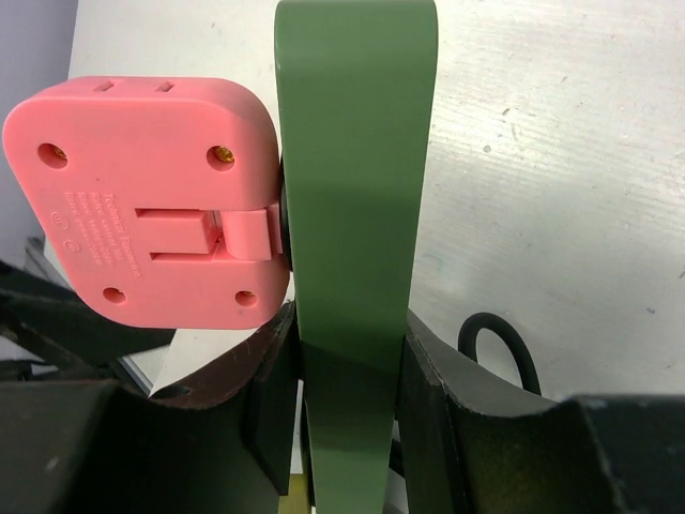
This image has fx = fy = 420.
Tell me the distance from the viewpoint to the point at x=134, y=383. Round it. Write numbers in words.
Forty-one centimetres

The point at x=618, y=99 — depth? Round it. Write numbers in words.
Seventeen centimetres

From where the camera stands, is the point at x=453, y=246 or the point at x=343, y=393 closer?
The point at x=343, y=393

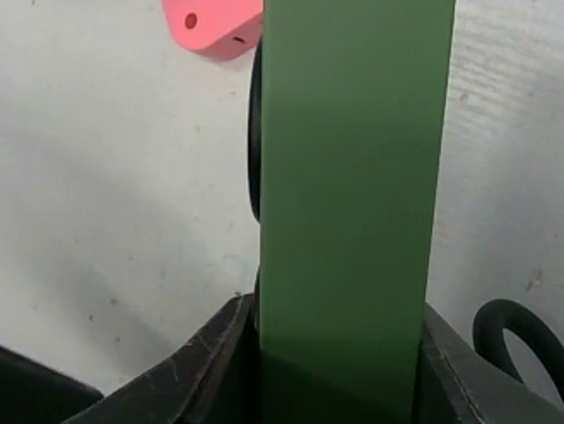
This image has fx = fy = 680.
Tell me the distance from the viewpoint to the point at x=211, y=33. Round it. Write numbers in words.
Twenty-four centimetres

The point at x=2, y=301 — depth? Round it. Write numbers in words.
Thirty-two centimetres

From where the camera stands, is the point at x=546, y=151 or the point at x=122, y=231 closer?
The point at x=546, y=151

